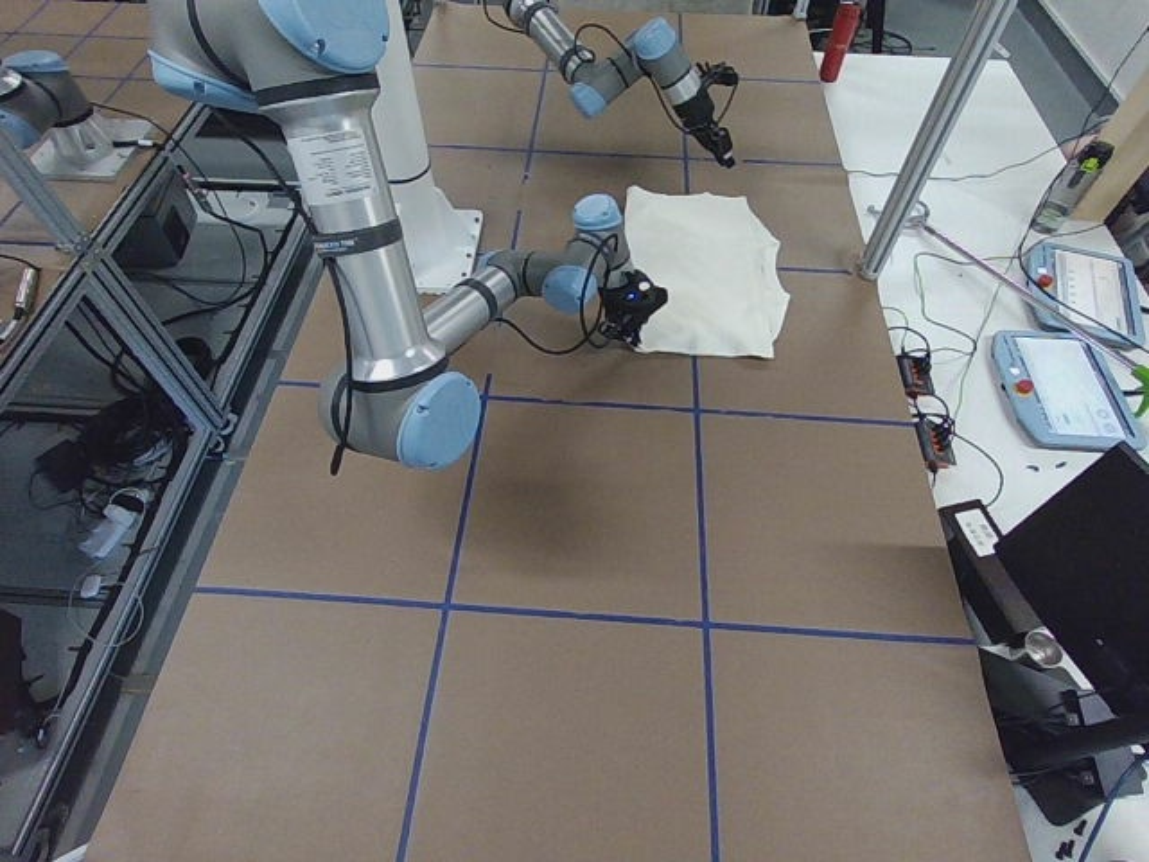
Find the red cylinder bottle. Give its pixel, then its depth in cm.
(844, 29), 198.5 cm
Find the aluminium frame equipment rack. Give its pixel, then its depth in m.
(142, 360), 1.811 m
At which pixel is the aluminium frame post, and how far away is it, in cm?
(982, 33), 101.7 cm
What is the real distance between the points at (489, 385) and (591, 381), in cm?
19.7
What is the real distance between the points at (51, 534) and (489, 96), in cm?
176.3
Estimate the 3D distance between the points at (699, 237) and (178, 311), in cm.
194.2
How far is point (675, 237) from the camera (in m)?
1.50
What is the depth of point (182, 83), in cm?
63.8
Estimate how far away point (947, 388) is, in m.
1.40
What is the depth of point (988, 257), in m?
1.65
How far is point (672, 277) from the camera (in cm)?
142.7
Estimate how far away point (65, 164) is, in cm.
170.0
